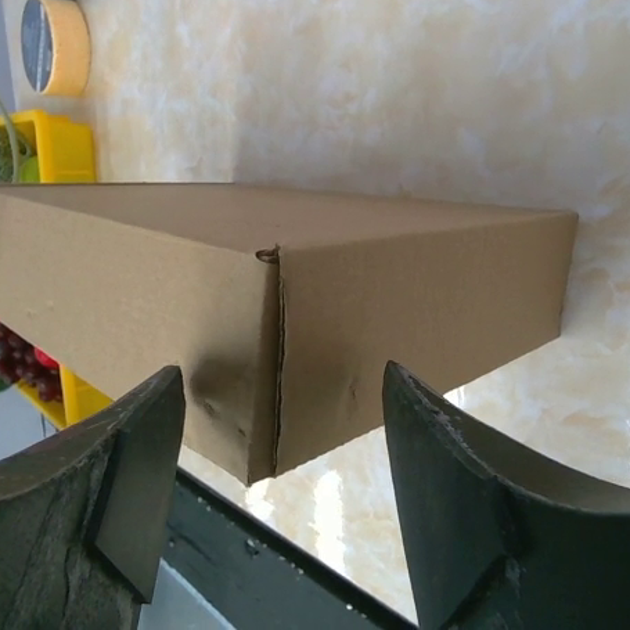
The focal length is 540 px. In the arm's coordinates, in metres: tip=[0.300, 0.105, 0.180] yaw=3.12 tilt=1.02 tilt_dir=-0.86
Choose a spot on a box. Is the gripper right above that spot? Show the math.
Box: at (284, 297)
Going straight down, the gripper lands at: (284, 375)
Gap right in the image ≈ 0.011 m
Gap up in the image ≈ 0.025 m
Image right, in the arm's axes = (cos(yaw), sin(yaw)) = (cos(3.12), sin(3.12)) = (-1.000, 0.022)
Image up, in the arm's axes = (-sin(yaw), cos(yaw)) = (-0.022, -1.000)
Move = gap right × image right + gap up × image up = 0.011 × (-1.000, 0.022) + 0.025 × (-0.022, -1.000) = (-0.012, -0.025) m
Goal = tip + move = (0.300, 0.105) + (-0.012, -0.025) = (0.288, 0.080) m
Length of the move = √((-0.012)² + (-0.025)²) = 0.028 m
Lined up (within 0.02 m)? 0.028 ≥ 0.02, so no
